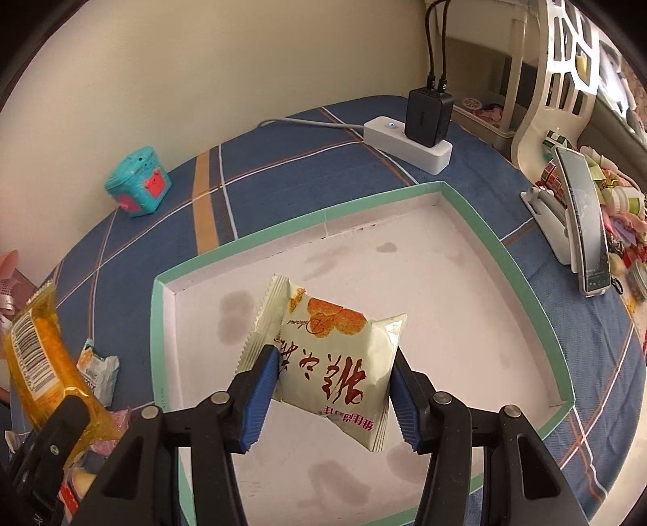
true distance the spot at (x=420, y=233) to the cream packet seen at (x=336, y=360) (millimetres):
160
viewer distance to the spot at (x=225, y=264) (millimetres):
214
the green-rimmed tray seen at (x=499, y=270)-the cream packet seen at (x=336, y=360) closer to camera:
cream packet
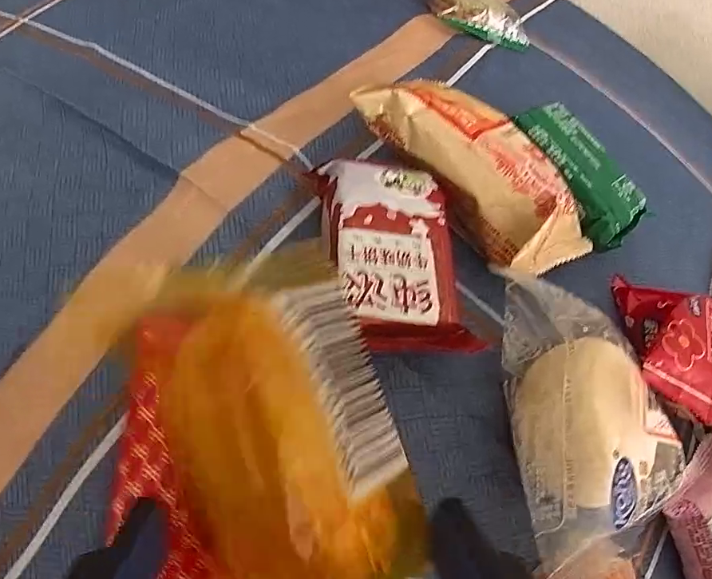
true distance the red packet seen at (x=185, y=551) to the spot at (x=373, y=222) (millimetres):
116
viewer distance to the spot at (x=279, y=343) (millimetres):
100
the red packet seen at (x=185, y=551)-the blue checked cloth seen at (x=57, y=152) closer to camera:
red packet
